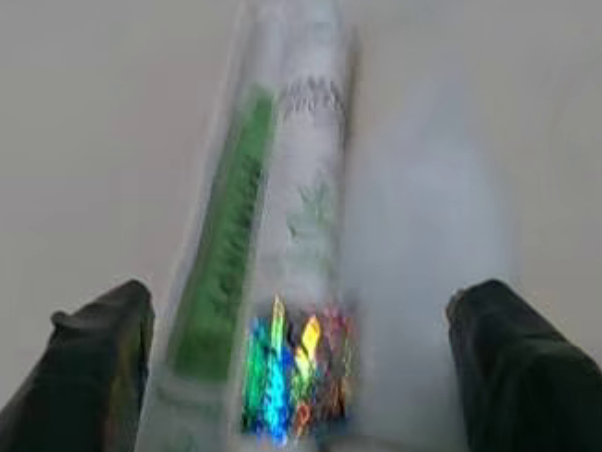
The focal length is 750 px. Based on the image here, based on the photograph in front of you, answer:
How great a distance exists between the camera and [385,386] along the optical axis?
116 millimetres

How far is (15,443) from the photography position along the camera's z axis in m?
0.067

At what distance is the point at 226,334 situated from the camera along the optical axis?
12.5cm

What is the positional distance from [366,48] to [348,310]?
6.8cm

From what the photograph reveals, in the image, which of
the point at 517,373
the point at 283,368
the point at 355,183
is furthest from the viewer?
the point at 355,183

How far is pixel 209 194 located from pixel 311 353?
0.155 ft

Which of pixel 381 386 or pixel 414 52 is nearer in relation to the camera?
pixel 381 386

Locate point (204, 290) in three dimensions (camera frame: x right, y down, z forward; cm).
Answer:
(-1.7, 1.1, 13.2)

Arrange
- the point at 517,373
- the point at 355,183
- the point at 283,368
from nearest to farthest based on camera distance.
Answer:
the point at 517,373
the point at 283,368
the point at 355,183

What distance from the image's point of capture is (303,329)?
118mm

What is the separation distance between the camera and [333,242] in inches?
5.13

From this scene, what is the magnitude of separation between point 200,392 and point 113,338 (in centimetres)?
4.2

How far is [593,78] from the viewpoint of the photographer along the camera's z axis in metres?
0.147

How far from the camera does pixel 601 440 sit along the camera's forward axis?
0.071 m

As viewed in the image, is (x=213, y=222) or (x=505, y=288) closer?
(x=505, y=288)

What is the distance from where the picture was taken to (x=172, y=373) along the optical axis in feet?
0.410

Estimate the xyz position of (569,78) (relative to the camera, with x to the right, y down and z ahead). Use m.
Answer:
(0.051, -0.028, 0.148)

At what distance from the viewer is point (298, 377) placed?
0.372 ft

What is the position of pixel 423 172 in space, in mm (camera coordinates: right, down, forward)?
(22, -10, 139)

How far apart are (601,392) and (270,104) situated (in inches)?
3.78

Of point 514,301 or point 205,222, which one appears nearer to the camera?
point 514,301

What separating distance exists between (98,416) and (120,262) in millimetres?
81

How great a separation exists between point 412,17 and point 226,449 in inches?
4.12
